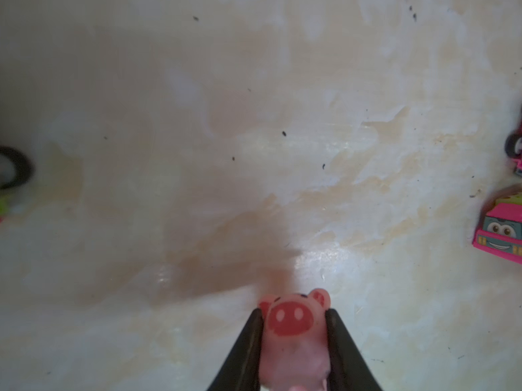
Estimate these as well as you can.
Distance from the fingertips to the pig near (293, 358): 2.3 centimeters.
